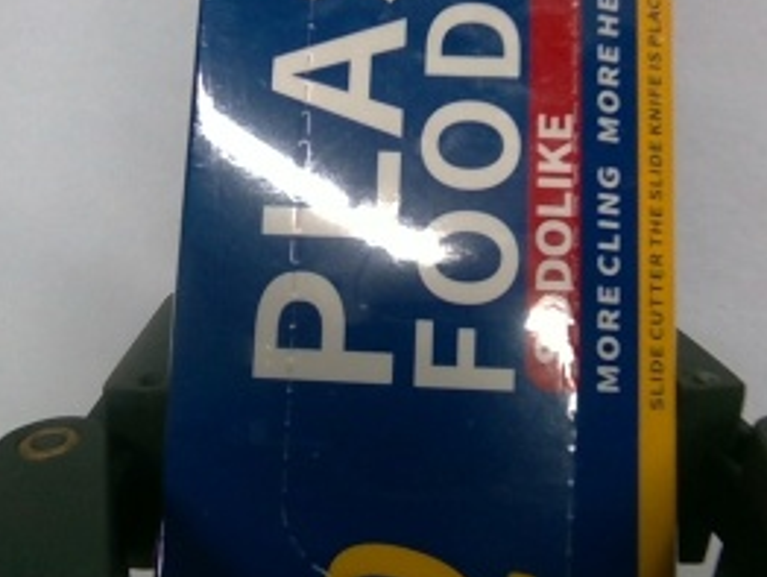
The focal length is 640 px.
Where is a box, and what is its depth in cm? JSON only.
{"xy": [414, 317], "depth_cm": 5.9}
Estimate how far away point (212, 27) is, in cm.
6.3
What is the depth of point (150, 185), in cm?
12.3
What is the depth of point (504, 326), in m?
0.06
